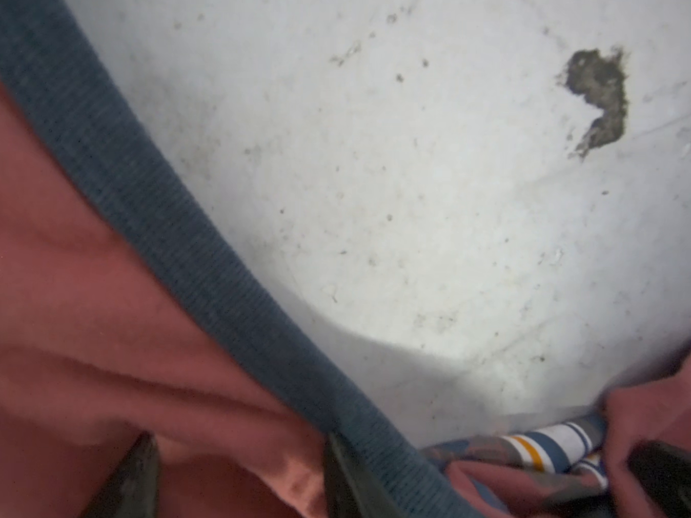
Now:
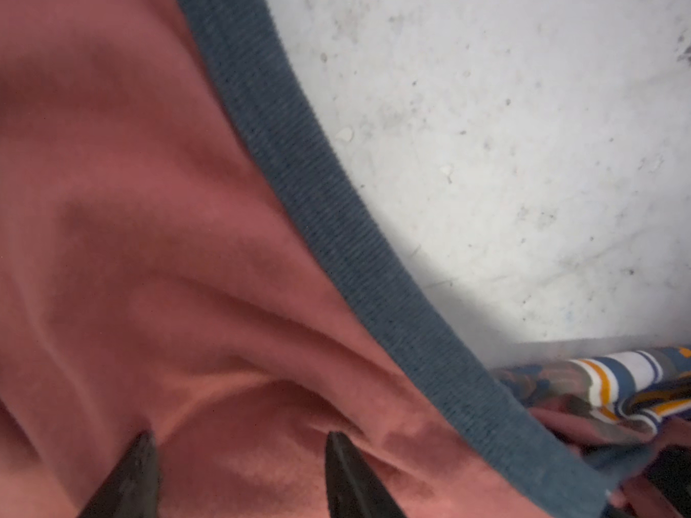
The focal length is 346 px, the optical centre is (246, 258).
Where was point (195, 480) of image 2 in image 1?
out of view
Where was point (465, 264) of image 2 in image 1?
[362, 375]
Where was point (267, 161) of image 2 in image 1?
moved
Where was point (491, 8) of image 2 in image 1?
[359, 129]
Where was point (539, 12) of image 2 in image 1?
[413, 127]
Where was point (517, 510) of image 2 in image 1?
out of view
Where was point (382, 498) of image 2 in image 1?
on the gripper
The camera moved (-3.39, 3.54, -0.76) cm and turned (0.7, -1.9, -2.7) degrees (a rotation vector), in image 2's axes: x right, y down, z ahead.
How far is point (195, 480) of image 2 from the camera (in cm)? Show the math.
In image 1: out of view, so can't triangulate
Depth by eye ≈ 9.7 cm
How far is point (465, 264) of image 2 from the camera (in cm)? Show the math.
In image 1: (362, 375)
Lens distortion: small, but non-square pixels can throw off triangulation
Depth by eye ≈ 11.3 cm
